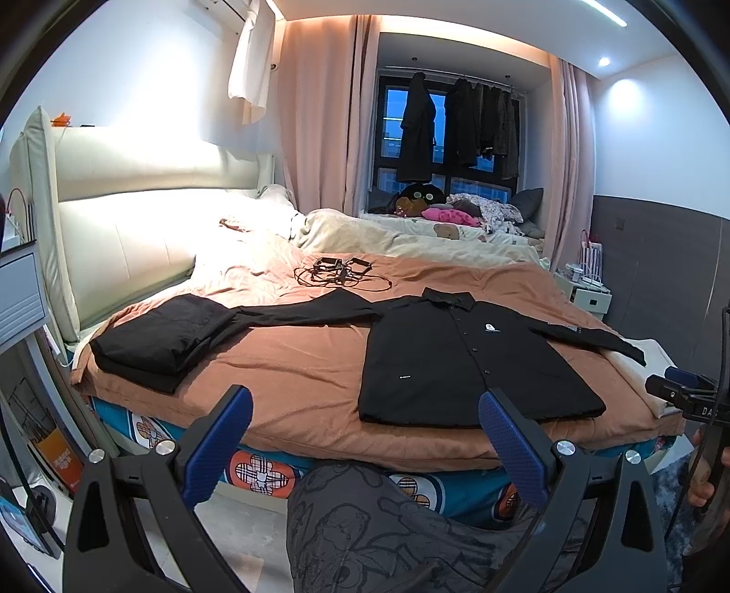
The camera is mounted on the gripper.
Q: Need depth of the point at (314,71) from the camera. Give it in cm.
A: 147.8
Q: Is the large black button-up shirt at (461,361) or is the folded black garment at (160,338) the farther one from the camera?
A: large black button-up shirt
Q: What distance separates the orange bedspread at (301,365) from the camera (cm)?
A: 54.0
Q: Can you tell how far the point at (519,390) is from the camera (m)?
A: 0.460
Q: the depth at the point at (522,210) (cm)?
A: 208.3
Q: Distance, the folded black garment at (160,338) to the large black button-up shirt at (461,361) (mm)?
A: 608
